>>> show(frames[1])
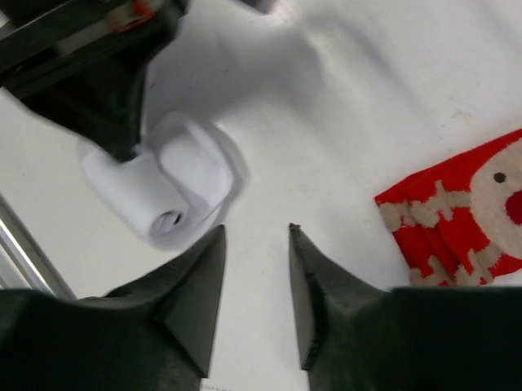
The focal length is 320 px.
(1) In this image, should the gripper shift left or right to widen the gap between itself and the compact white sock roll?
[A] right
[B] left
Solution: A
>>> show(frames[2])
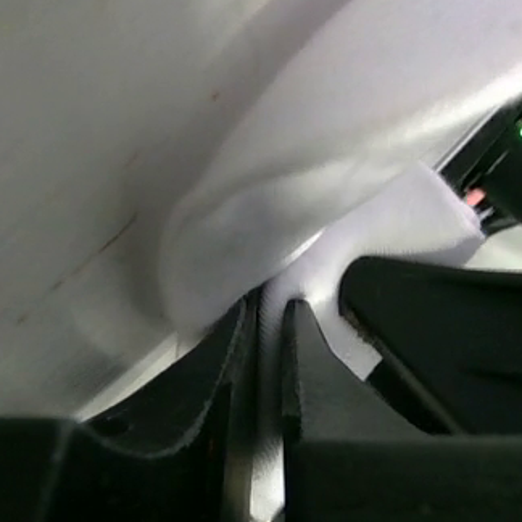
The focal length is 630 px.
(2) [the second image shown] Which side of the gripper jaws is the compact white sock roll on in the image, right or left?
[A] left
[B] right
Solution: B
